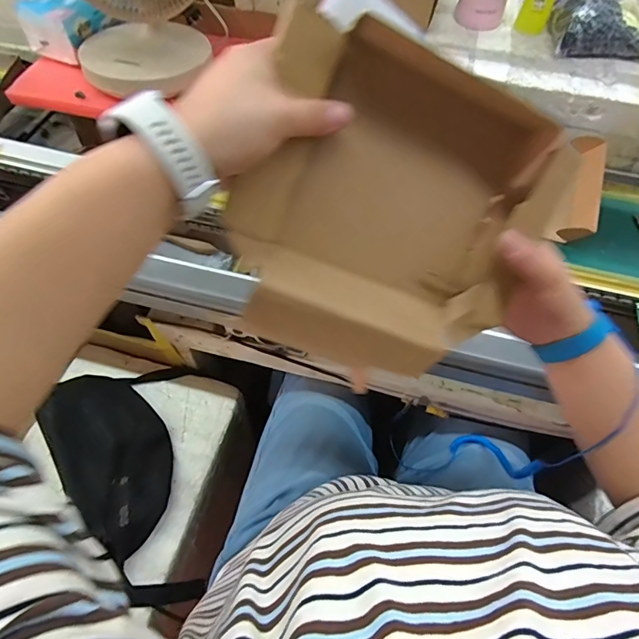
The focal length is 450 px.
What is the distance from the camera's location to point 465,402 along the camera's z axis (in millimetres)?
598

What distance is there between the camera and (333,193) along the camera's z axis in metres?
0.316

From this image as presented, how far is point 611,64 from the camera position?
2.303 ft

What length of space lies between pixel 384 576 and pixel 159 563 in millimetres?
477

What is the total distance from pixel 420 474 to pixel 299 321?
365 mm

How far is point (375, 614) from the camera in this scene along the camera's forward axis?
200mm

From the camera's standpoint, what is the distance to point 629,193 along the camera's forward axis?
63.3cm

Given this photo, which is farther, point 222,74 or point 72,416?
point 72,416

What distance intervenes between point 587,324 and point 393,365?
14.7 centimetres

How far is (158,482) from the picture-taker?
24.31 inches

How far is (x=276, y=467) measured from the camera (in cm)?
55.8

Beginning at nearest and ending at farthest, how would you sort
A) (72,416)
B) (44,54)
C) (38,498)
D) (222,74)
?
(38,498) < (222,74) < (72,416) < (44,54)

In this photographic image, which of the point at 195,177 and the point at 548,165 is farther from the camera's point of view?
the point at 548,165

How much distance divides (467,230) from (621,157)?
0.600 meters

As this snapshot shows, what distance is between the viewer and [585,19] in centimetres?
68.0

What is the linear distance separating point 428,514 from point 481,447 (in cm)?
34.6

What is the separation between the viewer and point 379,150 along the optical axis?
0.309 metres

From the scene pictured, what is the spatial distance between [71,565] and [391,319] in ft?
0.777

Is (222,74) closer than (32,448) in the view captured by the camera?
Yes

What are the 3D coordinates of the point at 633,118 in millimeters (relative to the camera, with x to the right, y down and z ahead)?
(481, -308, 685)

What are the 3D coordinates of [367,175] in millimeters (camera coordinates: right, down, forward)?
(34, -102, 316)

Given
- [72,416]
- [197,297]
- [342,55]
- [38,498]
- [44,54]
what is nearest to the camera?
[38,498]

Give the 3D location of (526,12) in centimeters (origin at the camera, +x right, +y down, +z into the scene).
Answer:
(33.5, -49.7, 72.4)
